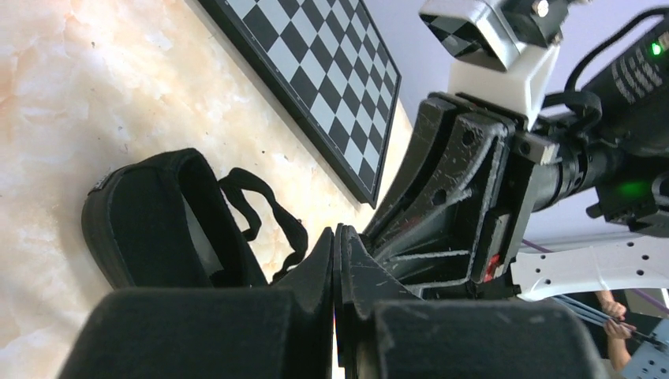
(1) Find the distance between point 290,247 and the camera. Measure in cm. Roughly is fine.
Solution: About 33cm.
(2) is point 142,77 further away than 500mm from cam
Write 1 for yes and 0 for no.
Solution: 0
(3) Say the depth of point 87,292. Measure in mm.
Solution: About 188mm.
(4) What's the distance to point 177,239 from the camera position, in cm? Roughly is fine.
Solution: About 19cm.
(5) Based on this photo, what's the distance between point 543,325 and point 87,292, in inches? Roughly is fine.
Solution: About 9in.
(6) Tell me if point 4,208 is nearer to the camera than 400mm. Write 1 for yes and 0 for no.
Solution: 1
